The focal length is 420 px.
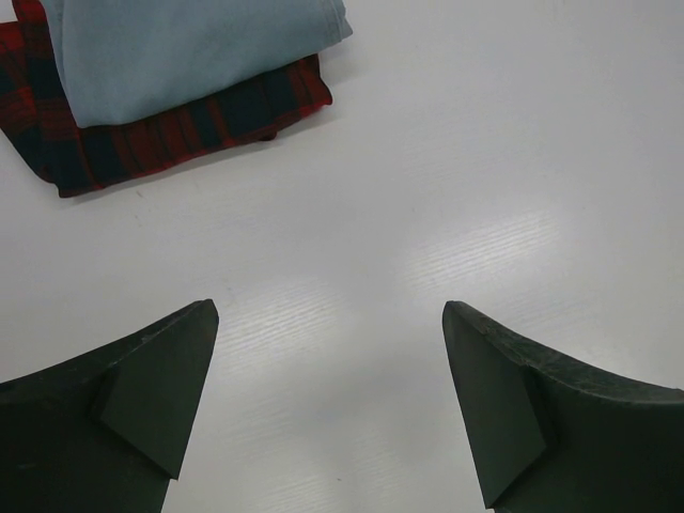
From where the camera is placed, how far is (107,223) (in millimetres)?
385

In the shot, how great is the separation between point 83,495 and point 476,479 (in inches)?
13.94

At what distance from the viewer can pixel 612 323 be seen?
0.392 meters

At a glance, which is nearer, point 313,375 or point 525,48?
point 313,375

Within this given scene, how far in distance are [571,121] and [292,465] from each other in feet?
1.427

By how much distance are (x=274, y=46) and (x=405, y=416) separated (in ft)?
1.105

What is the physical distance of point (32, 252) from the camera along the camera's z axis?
14.60 inches

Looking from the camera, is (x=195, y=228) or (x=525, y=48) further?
(x=525, y=48)

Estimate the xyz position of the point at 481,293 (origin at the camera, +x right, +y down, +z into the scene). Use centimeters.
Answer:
(12.8, 2.9, 39.3)

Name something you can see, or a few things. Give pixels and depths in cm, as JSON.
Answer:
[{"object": "plaid skirt", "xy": [160, 144], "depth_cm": 36.8}, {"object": "pale blue skirt", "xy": [182, 55], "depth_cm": 34.5}, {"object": "white table", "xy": [449, 182], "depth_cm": 41.4}]

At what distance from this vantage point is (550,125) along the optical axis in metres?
0.433

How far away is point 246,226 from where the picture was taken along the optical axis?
1.294 ft

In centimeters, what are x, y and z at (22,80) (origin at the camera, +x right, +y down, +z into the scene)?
(-28.3, -16.0, 36.4)

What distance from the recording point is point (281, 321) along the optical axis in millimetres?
378

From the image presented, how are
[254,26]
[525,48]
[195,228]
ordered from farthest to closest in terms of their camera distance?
1. [525,48]
2. [195,228]
3. [254,26]

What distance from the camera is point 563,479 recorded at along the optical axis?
0.234 ft

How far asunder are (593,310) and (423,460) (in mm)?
213

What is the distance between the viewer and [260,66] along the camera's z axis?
35.8 centimetres
